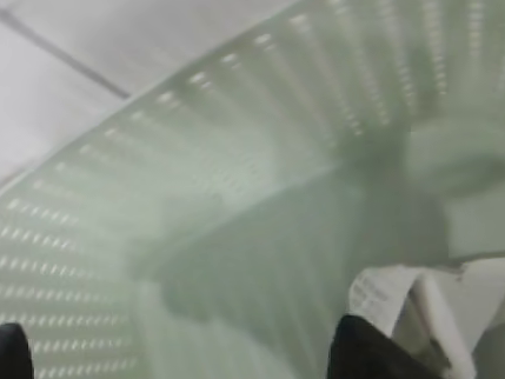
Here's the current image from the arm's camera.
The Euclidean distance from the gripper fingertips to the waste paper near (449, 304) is 10 cm.
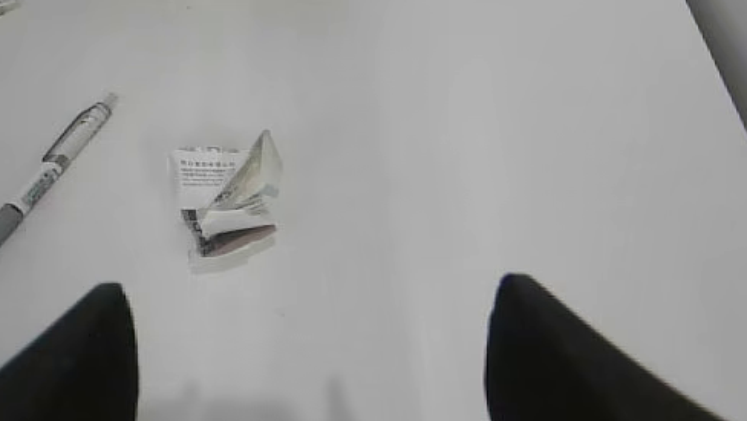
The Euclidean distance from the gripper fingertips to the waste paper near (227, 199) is 28 cm.
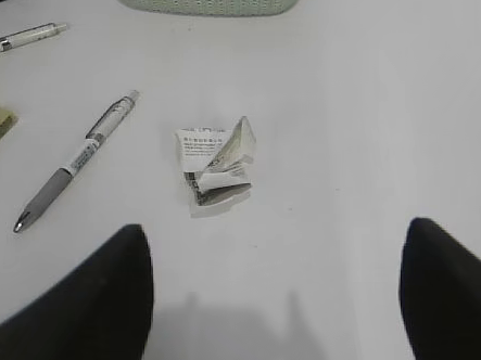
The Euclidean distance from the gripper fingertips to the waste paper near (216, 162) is 28 cm.
